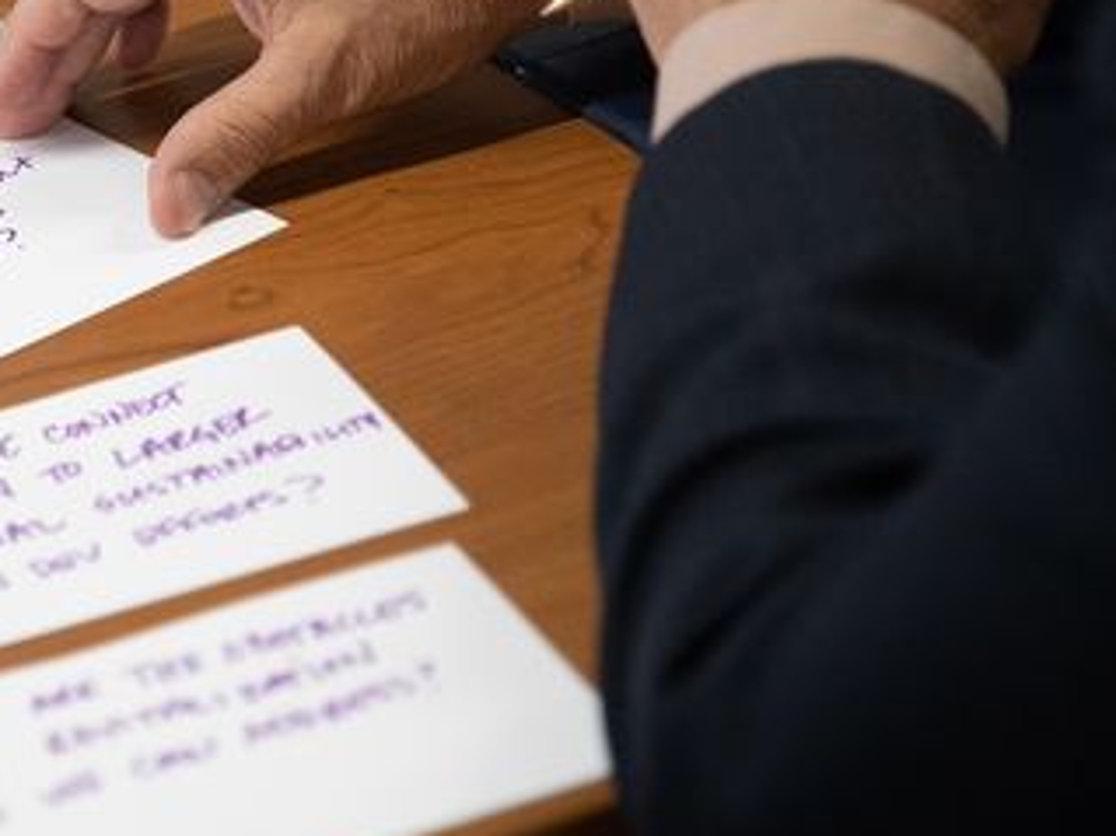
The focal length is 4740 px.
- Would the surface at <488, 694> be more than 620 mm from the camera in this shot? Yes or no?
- yes
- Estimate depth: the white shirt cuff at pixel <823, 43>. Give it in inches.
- 38.9 in
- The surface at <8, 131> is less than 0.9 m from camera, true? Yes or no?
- no
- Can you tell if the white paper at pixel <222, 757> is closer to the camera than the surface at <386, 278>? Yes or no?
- yes
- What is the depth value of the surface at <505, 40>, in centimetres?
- 115.5 cm
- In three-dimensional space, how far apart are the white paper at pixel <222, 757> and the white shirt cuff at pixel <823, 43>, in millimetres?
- 197 mm
